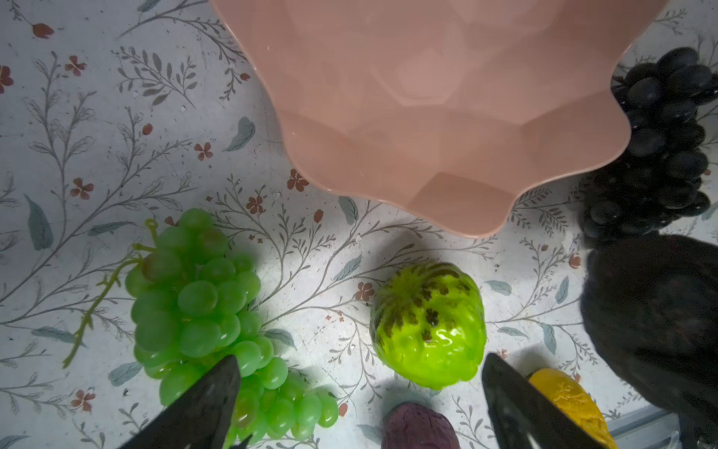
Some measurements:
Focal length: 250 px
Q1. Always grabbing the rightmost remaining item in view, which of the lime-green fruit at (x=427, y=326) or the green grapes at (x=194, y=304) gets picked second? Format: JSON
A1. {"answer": "the green grapes"}

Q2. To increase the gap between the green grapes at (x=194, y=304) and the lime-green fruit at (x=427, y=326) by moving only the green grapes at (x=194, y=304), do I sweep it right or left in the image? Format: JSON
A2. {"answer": "left"}

